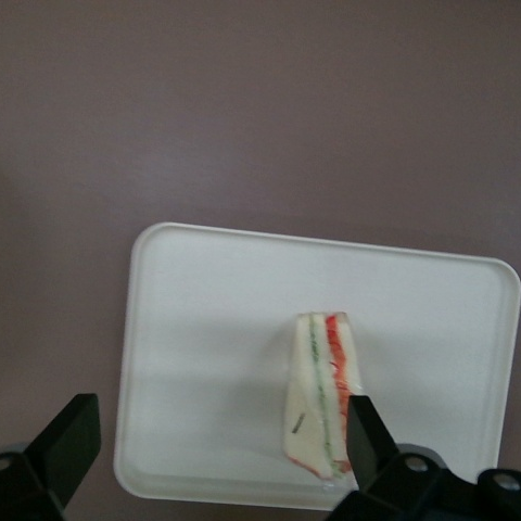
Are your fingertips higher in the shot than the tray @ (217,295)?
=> no
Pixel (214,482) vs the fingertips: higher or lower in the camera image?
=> lower
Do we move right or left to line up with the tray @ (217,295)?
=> left
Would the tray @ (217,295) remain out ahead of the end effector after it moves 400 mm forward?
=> no
